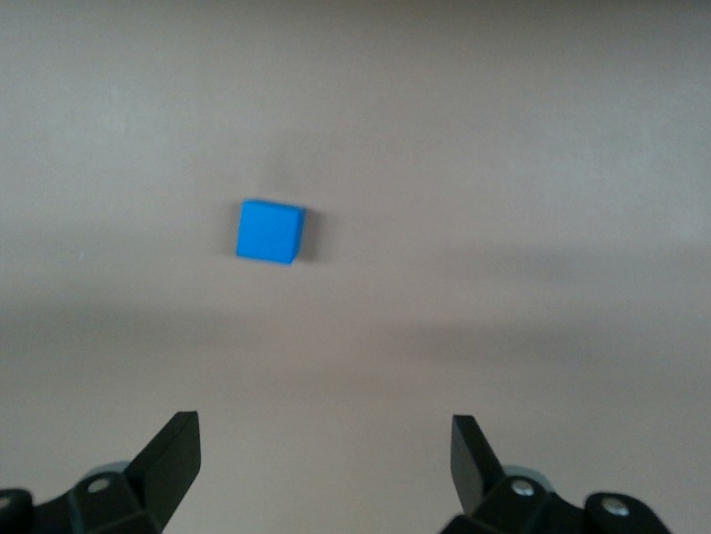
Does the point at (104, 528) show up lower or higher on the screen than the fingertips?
The point at (104, 528) is lower in the photo.
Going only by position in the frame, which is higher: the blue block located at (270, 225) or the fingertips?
The blue block located at (270, 225) is higher in the frame.
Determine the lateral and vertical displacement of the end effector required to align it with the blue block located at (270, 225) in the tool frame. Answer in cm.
Move the gripper 6.1 cm left and 7.3 cm up.
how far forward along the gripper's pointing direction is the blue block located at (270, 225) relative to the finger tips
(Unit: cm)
Approximately 20.9 cm.
